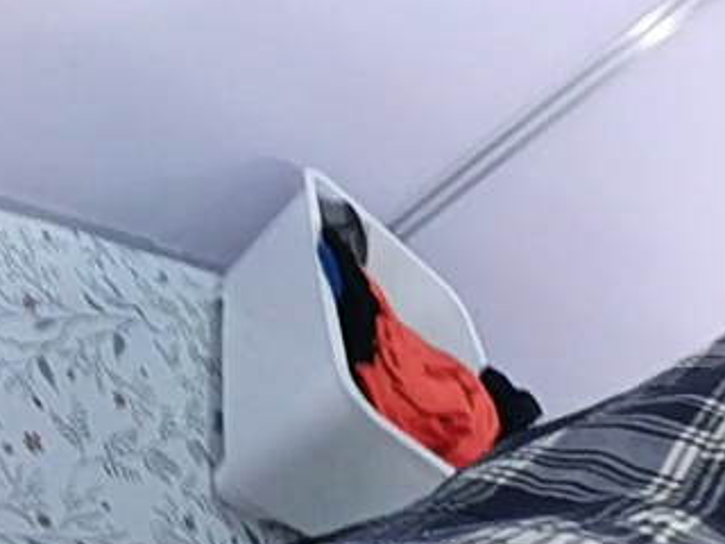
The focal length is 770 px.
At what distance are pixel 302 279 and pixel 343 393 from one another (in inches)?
5.73

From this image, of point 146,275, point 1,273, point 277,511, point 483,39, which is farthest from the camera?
point 483,39

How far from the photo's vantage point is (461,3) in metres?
0.733

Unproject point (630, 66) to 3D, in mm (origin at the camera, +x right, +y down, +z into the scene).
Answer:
(336, -259, 909)

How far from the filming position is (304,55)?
69.5 cm

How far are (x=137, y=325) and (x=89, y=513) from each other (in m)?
0.220

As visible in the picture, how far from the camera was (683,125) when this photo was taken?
2.824 feet

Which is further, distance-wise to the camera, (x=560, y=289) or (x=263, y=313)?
(x=560, y=289)

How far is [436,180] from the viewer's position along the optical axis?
975 mm

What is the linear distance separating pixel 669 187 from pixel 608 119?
118 mm

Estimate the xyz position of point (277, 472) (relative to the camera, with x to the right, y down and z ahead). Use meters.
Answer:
(-0.067, 0.158, 0.592)

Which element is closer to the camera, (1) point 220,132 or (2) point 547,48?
(1) point 220,132

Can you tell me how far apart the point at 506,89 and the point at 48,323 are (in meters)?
0.576

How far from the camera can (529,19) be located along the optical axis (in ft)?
2.612

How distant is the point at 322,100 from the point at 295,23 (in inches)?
4.46

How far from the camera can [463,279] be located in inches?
38.34

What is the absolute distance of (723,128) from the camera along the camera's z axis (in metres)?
0.833

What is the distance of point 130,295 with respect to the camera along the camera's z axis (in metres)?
0.695

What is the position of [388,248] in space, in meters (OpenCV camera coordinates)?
(0.028, -0.026, 0.847)

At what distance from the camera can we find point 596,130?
91.9 centimetres

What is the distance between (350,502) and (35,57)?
43.5cm

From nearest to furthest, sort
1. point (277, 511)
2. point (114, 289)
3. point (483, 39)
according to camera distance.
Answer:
point (277, 511) < point (114, 289) < point (483, 39)

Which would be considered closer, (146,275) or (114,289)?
(114,289)
